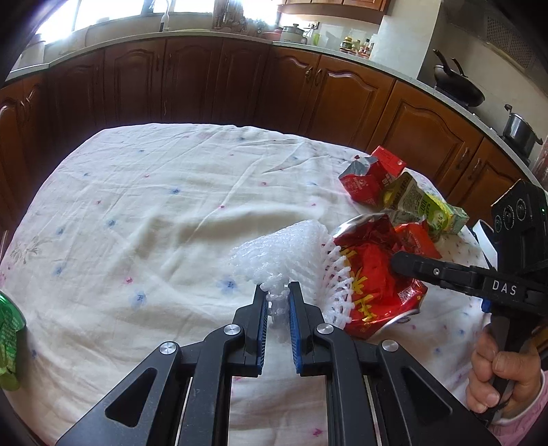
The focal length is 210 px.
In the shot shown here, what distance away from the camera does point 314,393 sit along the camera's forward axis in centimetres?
11.8

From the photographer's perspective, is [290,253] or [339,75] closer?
[290,253]

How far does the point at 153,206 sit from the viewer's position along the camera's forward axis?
21.0 centimetres

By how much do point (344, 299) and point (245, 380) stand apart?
8.8cm

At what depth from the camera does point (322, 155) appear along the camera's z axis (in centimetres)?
37.5

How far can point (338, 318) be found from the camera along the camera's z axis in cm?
12.6

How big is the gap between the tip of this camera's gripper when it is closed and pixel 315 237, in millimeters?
45

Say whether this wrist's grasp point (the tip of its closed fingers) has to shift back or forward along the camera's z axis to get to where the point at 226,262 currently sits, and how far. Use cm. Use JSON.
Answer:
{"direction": "forward", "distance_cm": 5.5}

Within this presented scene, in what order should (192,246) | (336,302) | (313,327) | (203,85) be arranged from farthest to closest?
(203,85)
(192,246)
(336,302)
(313,327)

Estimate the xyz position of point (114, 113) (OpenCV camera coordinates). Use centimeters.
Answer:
(-87.0, -62.5, 78.3)

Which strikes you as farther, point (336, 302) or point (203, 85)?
point (203, 85)

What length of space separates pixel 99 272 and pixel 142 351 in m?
0.086

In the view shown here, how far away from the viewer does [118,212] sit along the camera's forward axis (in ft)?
0.633

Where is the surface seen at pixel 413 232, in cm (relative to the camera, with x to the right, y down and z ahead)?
(15.6, 0.4, 20.9)

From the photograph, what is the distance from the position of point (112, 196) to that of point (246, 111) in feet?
4.426

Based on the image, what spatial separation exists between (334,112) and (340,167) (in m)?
0.792

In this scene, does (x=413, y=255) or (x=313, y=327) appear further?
(x=413, y=255)

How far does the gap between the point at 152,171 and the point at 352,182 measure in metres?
0.274

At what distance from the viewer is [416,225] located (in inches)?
8.34

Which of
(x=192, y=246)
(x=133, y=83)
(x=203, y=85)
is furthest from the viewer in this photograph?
(x=203, y=85)

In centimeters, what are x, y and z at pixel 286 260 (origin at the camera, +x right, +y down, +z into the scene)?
(0.6, 1.9, 13.2)

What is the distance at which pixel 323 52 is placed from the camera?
0.834 metres

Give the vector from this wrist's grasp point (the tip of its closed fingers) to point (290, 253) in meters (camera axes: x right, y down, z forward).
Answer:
(0.010, -0.019, 0.007)

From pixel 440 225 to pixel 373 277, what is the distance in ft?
0.587

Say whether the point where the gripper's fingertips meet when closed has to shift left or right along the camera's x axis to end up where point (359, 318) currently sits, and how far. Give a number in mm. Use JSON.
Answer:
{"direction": "right", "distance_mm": 64}

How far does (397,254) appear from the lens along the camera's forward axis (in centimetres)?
16.1

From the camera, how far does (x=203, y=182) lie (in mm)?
254
